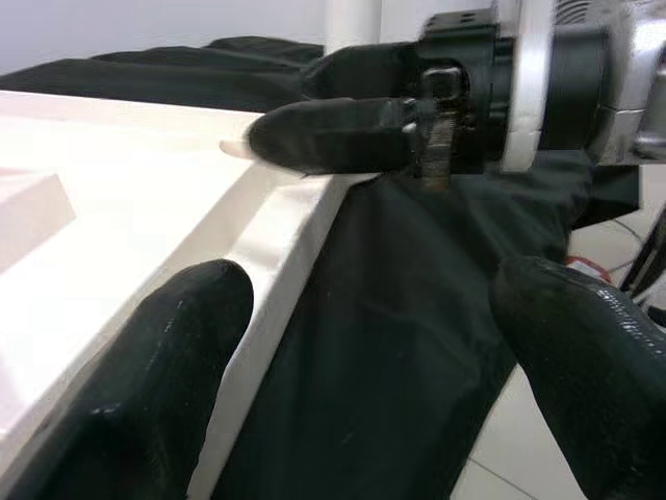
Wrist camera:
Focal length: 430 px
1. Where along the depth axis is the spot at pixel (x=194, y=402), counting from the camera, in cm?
It's 6.9 centimeters away.
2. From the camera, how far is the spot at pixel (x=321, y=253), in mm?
225 millimeters or so.
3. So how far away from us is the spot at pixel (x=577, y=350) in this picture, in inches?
The depth is 2.8 inches.
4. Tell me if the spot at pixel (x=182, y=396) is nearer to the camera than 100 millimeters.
yes
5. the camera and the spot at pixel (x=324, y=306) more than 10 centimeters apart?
yes
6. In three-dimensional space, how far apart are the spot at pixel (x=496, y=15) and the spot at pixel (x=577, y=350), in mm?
About 128 millimeters, straight-line.
